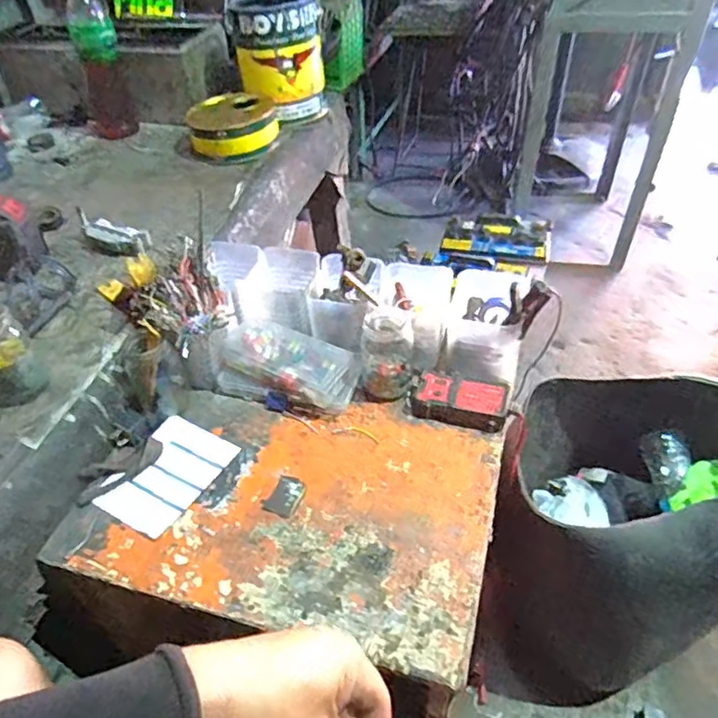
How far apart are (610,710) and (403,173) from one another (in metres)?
1.805

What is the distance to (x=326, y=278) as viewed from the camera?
0.802m

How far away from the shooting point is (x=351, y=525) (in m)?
0.608

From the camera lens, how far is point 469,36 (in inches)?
73.15

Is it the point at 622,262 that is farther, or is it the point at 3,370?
the point at 622,262

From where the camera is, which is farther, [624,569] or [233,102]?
[233,102]

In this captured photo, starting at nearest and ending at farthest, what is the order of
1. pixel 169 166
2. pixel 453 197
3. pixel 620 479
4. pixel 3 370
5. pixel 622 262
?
pixel 3 370
pixel 620 479
pixel 169 166
pixel 622 262
pixel 453 197

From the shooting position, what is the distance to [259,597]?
21.86 inches

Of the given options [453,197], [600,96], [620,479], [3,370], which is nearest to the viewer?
[3,370]

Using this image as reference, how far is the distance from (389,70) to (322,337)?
65.57 inches

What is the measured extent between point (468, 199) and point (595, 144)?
47.8 centimetres

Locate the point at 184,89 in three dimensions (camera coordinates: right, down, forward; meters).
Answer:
(-0.352, -0.538, 1.199)

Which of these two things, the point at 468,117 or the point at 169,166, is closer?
the point at 169,166

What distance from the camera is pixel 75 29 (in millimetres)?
1061

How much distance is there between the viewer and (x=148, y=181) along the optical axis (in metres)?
1.058

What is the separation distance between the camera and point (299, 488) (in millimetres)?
644

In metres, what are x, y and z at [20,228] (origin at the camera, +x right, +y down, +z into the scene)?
(-0.467, -0.180, 0.807)

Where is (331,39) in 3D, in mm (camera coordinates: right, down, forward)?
(-73, -801, 1527)

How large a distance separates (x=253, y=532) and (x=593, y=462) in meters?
0.613

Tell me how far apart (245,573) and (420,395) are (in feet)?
0.930

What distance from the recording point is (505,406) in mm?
690

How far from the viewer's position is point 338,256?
2.671 feet

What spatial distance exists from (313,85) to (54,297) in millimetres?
687
